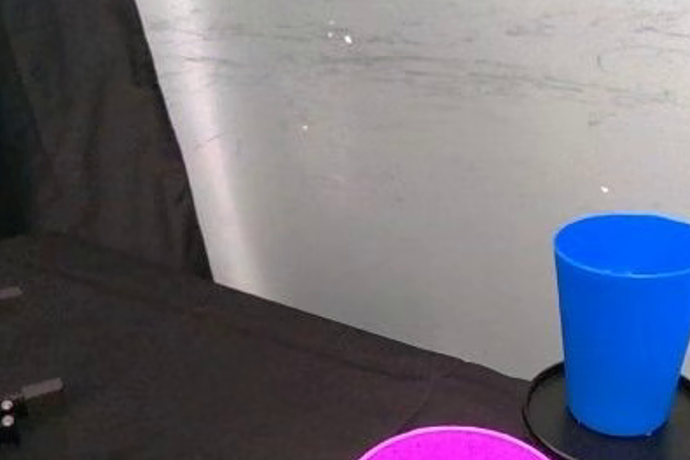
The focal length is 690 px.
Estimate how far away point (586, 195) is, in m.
0.72
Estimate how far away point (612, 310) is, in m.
0.26
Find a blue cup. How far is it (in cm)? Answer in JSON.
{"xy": [608, 315], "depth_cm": 26.2}
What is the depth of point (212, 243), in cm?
106.3
